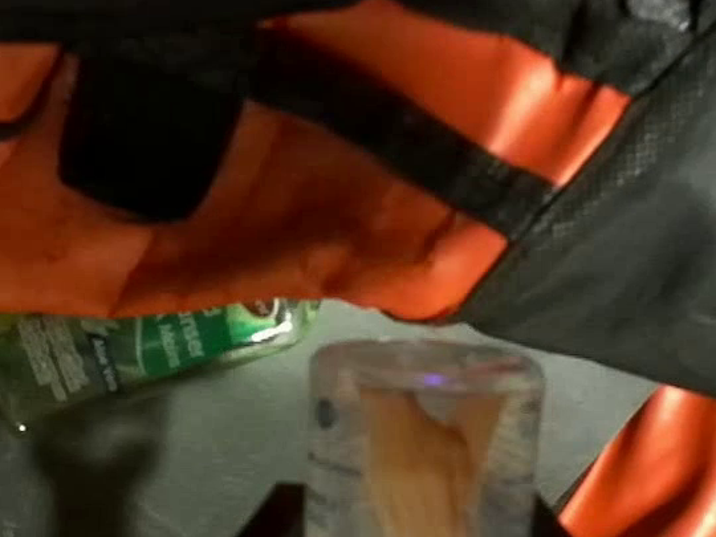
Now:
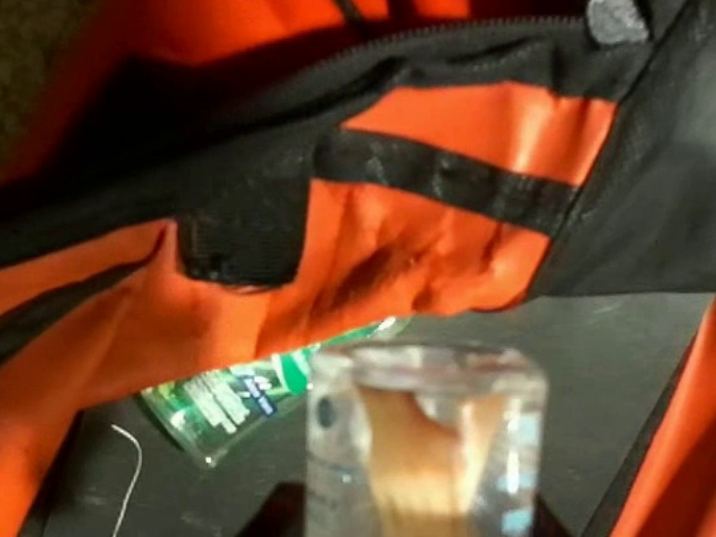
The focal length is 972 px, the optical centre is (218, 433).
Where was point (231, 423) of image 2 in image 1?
[63, 390]
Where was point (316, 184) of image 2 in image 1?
[248, 106]
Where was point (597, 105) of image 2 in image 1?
[607, 94]
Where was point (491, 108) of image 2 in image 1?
[481, 64]
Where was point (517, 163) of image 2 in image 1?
[494, 142]
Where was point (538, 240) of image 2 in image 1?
[494, 242]
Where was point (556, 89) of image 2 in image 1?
[564, 62]
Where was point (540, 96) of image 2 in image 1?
[543, 66]
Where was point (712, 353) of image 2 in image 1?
[608, 483]
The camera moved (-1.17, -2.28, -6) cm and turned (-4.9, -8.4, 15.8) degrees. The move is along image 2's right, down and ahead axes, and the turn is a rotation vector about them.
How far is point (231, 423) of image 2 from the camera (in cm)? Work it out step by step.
Match in image 1: (63, 390)
Lens distortion: small
Without the rotation = (63, 390) rotated by (4.9, 8.4, -15.8) degrees = (187, 332)
Parallax in y = 332 - 423 = -91 px
Pixels from centre = 332 - 433 = -101 px
Depth = (focal length * move down - pixels from centre * move ahead) / parallax = (972 * (-2.28) - (-101) * (-6)) / (-91) = (-2216.16 - 606) / (-91) = -2822.16 / (-91) = 31.0 cm
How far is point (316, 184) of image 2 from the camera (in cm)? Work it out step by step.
Match in image 1: (248, 106)
Lens distortion: small
Without the rotation = (248, 106) rotated by (4.9, 8.4, -15.8) degrees = (287, -7)
Parallax in y = -7 - 184 = -191 px
Pixels from centre = -7 - 433 = -440 px
Depth = (focal length * move down - pixels from centre * move ahead) / parallax = (972 * (-2.28) - (-440) * (-6)) / (-191) = (-2216.16 - 2640) / (-191) = -4856.16 / (-191) = 25.4 cm
